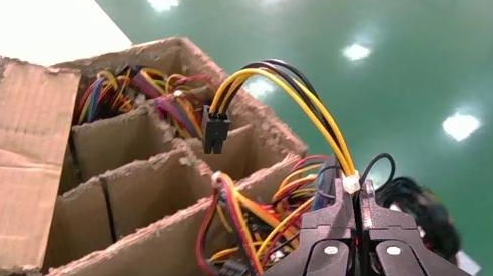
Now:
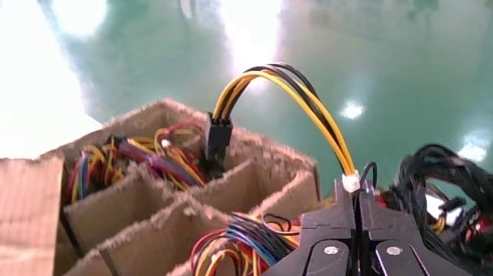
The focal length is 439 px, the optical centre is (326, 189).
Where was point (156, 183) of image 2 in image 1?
[160, 124]
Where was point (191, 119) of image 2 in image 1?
[205, 66]
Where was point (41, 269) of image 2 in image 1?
[48, 185]
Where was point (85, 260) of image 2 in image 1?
[86, 184]
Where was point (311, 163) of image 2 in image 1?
[302, 148]
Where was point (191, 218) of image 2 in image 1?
[185, 167]
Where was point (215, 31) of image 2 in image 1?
out of view
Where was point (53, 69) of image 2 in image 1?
out of view
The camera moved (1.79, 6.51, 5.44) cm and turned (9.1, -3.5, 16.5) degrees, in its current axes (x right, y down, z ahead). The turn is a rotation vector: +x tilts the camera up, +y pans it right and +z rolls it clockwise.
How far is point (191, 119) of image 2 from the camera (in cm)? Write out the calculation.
In image 1: (205, 66)
Lens distortion: small
Without the rotation = (205, 66) rotated by (-9.1, 3.5, -16.5) degrees = (217, 173)
Disparity in y = 173 - 119 = 54 px
Pixels from centre = 173 - 189 = -16 px
Depth = (focal length * move down - pixels from centre * move ahead) / disparity = (439 * 6.51 - (-16) * 5.44) / 54 = (2857.89 - (-87.04)) / 54 = 2944.93 / 54 = 54.5 cm
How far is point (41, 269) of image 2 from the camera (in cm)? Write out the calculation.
In image 1: (48, 185)
Lens distortion: small
Without the rotation = (48, 185) rotated by (-9.1, 3.5, -16.5) degrees = (98, 328)
Disparity in y = 328 - 269 = 59 px
Pixels from centre = 328 - 189 = 139 px
Depth = (focal length * move down - pixels from centre * move ahead) / disparity = (439 * 6.51 - 139 * 5.44) / 59 = (2857.89 - 756.16) / 59 = 2101.73 / 59 = 35.6 cm
